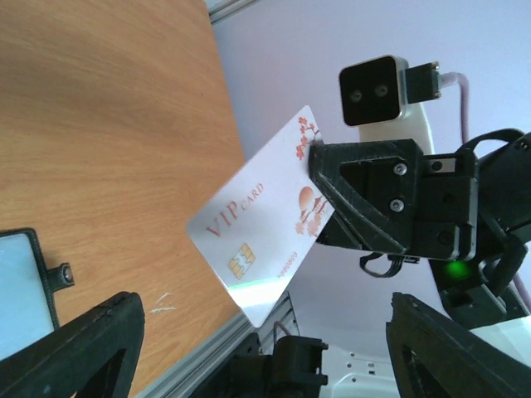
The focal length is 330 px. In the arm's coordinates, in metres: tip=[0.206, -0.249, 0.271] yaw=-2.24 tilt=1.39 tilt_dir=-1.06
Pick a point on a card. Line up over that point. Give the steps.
Card: pixel (259, 227)
Going straight down, the gripper lands: left of the picture
Error right in the picture ≈ 0.004 m
Error up in the picture ≈ 0.034 m
Picture right, in the arm's axes = (cos(yaw), sin(yaw)) = (cos(-2.24), sin(-2.24)) = (-0.620, -0.784)
Picture up, in the arm's axes = (-sin(yaw), cos(yaw)) = (0.784, -0.620)
Move = error right × picture right + error up × picture up = 0.004 × (-0.620, -0.784) + 0.034 × (0.784, -0.620) = (0.024, -0.024) m
Target = tip + move = (0.206, -0.249) + (0.024, -0.024) = (0.230, -0.273) m
Length of the move = √(0.024² + (-0.024)²) = 0.034 m
Lined up already (within 0.02 m)? 0.034 ≥ 0.02, so no
